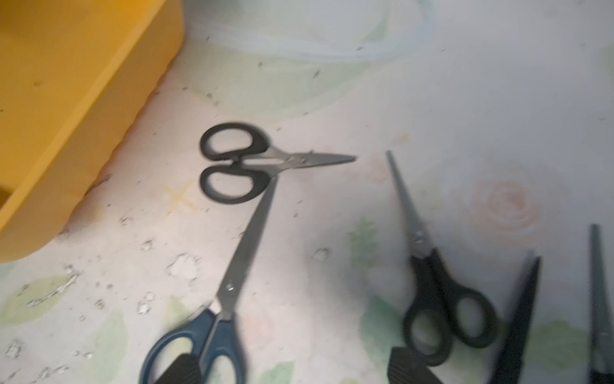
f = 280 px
Q: What's farther from the viewpoint: the spot at (450, 118) or the spot at (80, 164)?
A: the spot at (450, 118)
Q: What distance separates the spot at (161, 338) from the camera, in cm? A rough figure will do.
A: approx. 18 cm
Q: Measure how far the spot at (27, 112) and the spot at (450, 118) are from each other. [cm] A rough figure will do.
A: approx. 33 cm
Q: camera to the spot at (404, 4) distance pls
[cm] A rough figure will do.
A: approx. 25 cm
Q: For this image, is the camera closer to the spot at (281, 321) or not, when compared with the spot at (142, 58)? (yes/no)
A: no
Q: Estimate the camera's range to the spot at (27, 112). [cm] A rough figure will do.
A: approx. 20 cm
